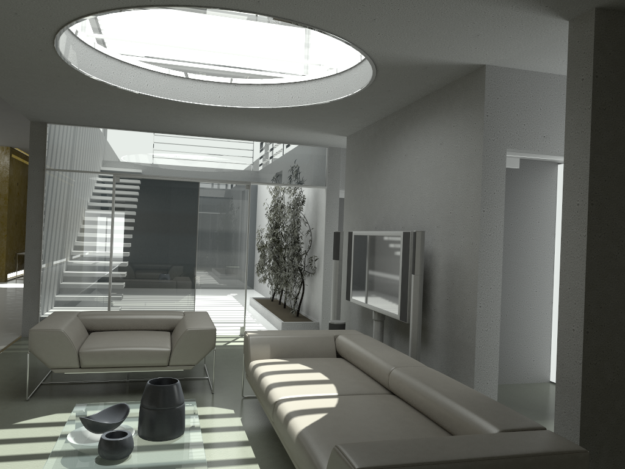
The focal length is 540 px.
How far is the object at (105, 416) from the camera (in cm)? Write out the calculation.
Endpoints: (83, 426), (129, 409)
Real size ≈ 28.9 cm
Size in the image = sqrt((129 - 83)^2 + (426 - 409)^2) = 49 px
Depth = focal length * real size / size in the image = 540 * 28.9 / 49 = 318.5 cm
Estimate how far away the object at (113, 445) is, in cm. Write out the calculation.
Endpoints: (98, 445), (133, 445)
Real size ≈ 18.8 cm
Size in the image = 133 - 98 = 35 px
Depth = focal length * real size / size in the image = 540 * 18.8 / 35 = 290.1 cm
